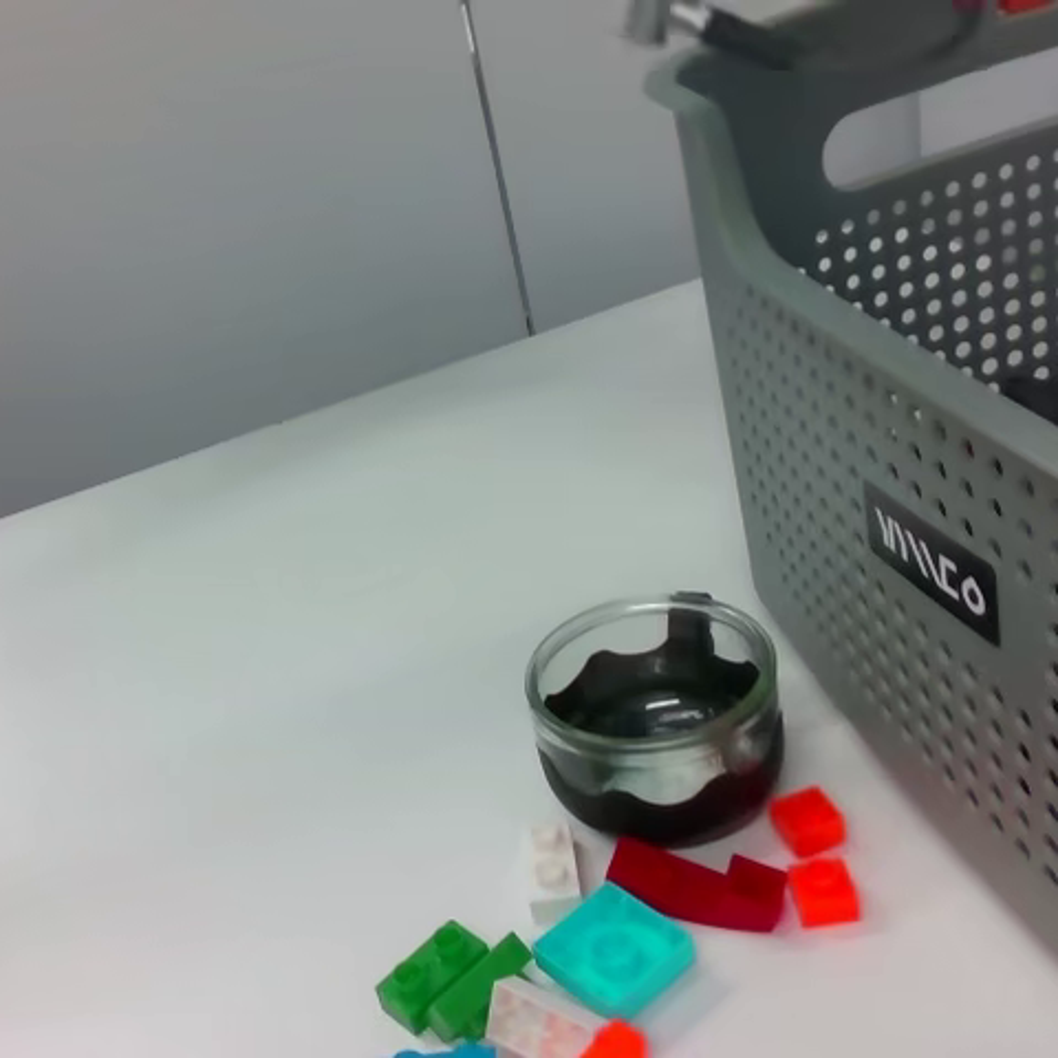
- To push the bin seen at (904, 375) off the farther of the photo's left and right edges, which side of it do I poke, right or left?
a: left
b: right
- b
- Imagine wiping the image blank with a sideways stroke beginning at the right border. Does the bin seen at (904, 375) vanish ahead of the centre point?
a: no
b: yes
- b
